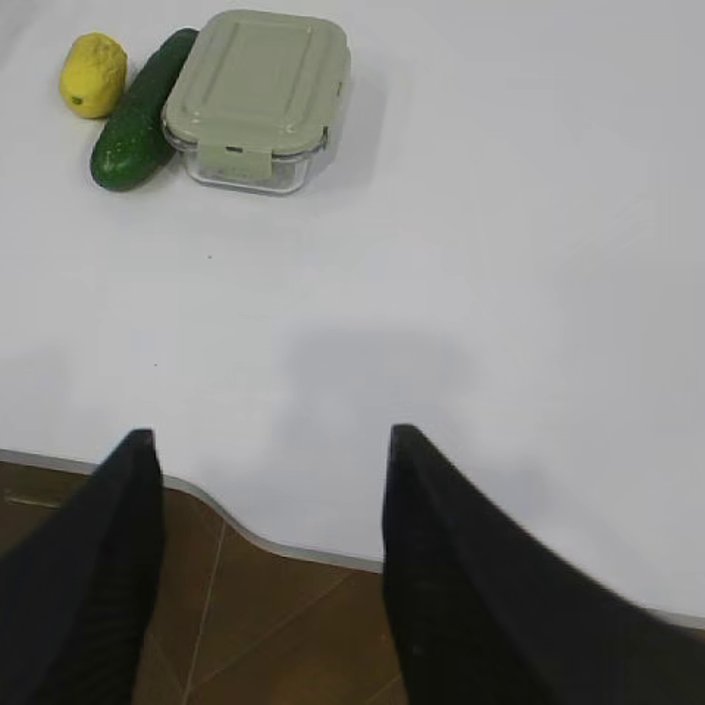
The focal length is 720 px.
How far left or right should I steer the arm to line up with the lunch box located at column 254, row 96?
0.1 cm to the left, approximately.
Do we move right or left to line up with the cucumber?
Going by the photo, left.
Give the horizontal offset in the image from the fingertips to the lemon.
Something like 11.1 cm to the left.
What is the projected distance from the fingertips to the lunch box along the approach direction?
Looks like 36.9 cm.
